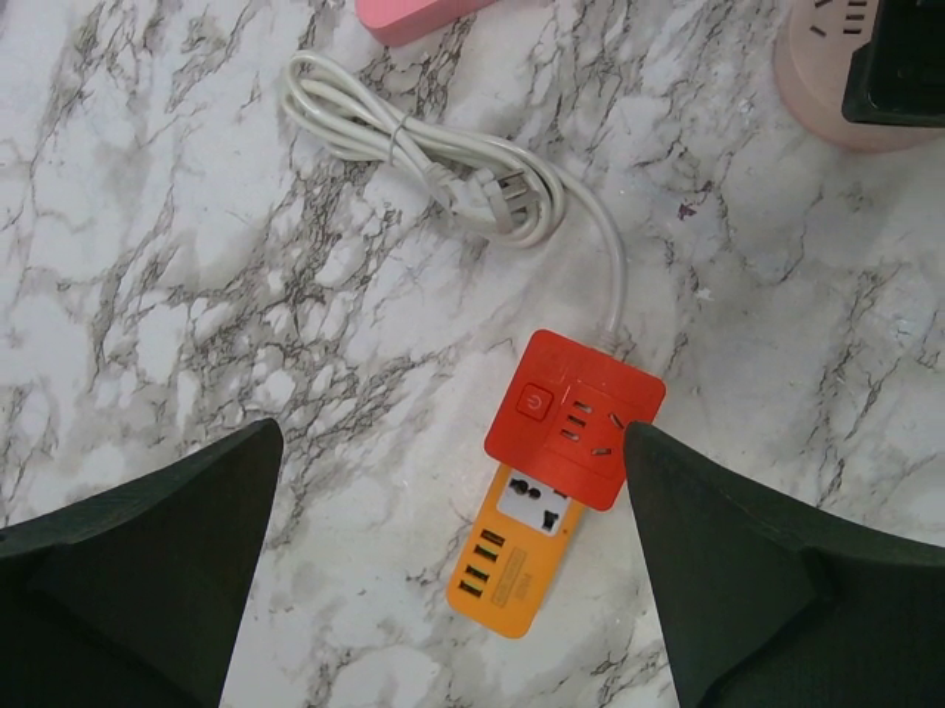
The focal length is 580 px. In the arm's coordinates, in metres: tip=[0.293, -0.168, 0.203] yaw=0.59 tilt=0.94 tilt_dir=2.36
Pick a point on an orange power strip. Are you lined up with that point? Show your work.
Orange power strip: at (567, 441)
Going straight down, the gripper lands at: (520, 415)
Error right in the picture: about 0.019 m
Error up in the picture: about -0.011 m
Picture right, in the arm's axes = (cos(yaw), sin(yaw)) = (cos(0.59), sin(0.59)) = (0.831, 0.556)
Picture up, in the arm's axes = (-sin(yaw), cos(yaw)) = (-0.556, 0.831)
Move = error right * picture right + error up * picture up = 0.019 * (0.831, 0.556) + (-0.011) * (-0.556, 0.831) = (0.022, 0.001) m
New position = tip + move = (0.293, -0.168) + (0.022, 0.001) = (0.315, -0.167) m
Distance to move = sqrt(0.022^2 + 0.001^2) = 0.022 m
Lined up (within 0.02 m)? 0.022 >= 0.02, so no
